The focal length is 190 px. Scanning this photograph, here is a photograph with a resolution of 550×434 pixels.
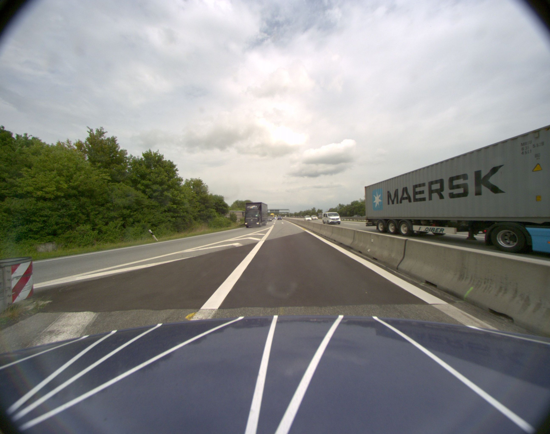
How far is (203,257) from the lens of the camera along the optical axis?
8.33 m

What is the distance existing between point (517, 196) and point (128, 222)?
2378 centimetres

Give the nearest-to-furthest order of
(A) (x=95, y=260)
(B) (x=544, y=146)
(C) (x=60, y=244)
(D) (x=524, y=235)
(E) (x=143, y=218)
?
1. (B) (x=544, y=146)
2. (D) (x=524, y=235)
3. (A) (x=95, y=260)
4. (C) (x=60, y=244)
5. (E) (x=143, y=218)

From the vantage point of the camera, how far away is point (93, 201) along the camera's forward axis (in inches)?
572

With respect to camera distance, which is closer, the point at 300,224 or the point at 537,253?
the point at 537,253

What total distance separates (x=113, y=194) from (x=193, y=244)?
9.25m

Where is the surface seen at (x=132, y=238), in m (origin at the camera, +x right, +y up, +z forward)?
(-12.08, -1.59, 16.22)

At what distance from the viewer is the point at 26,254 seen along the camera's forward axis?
421 inches

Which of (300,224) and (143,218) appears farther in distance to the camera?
(300,224)

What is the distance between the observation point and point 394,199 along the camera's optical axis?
1295 cm

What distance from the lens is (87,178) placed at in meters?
15.1

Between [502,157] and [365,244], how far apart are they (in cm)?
587

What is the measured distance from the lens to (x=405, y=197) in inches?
471

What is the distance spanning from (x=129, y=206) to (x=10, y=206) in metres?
6.43

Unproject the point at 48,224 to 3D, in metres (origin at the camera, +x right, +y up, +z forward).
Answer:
(-14.69, -0.35, 12.46)

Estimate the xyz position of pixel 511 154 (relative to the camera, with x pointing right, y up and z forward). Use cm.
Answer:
(858, 236, 705)

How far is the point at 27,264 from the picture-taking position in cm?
877

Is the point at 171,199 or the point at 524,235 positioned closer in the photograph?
the point at 524,235

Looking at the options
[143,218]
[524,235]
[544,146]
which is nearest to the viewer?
[544,146]

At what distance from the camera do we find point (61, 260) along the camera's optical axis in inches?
367

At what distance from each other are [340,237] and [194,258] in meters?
7.26

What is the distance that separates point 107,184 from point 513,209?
25635 millimetres

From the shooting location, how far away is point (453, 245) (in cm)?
877
